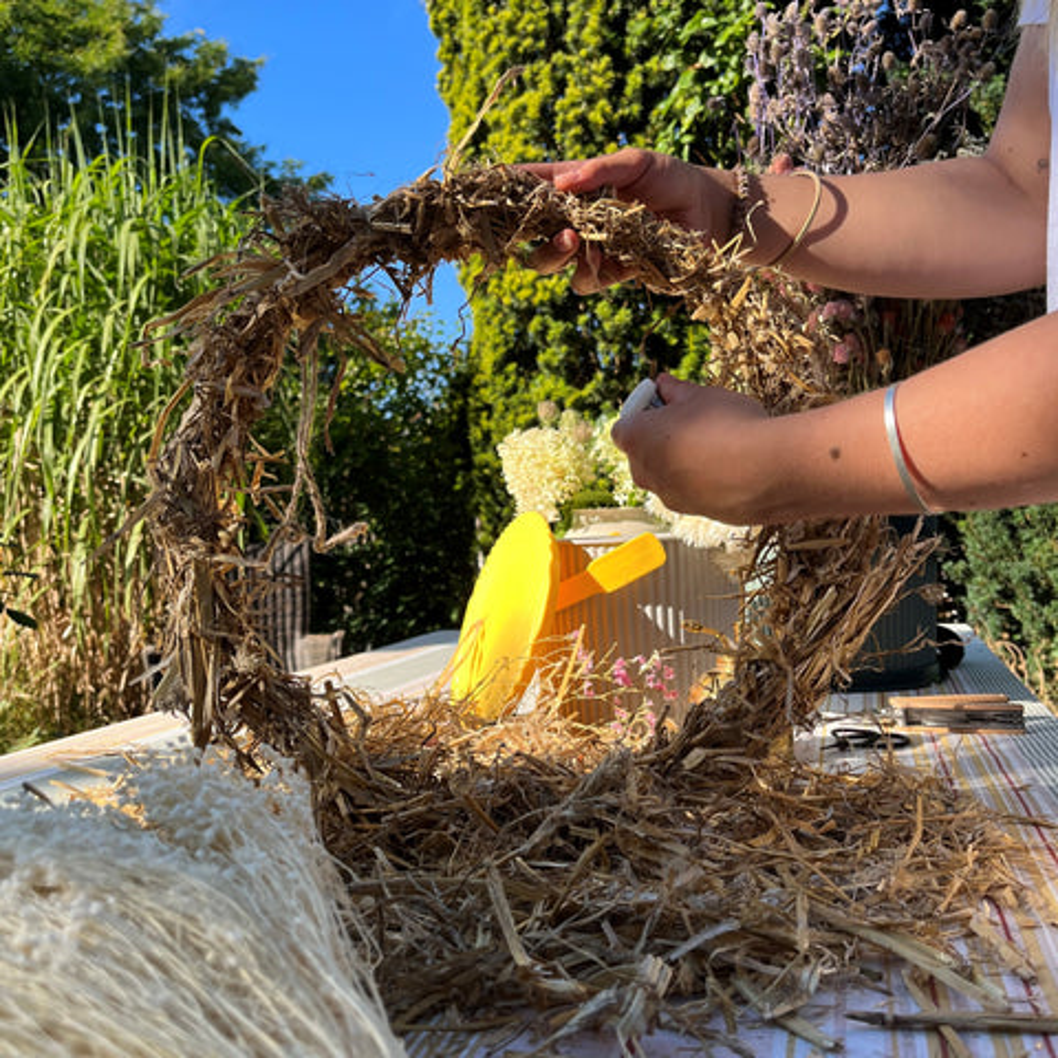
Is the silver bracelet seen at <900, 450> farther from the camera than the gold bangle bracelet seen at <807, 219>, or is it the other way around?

the gold bangle bracelet

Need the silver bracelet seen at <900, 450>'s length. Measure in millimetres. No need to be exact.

57 mm

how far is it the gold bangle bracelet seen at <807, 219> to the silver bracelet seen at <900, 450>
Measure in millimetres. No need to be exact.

276 mm

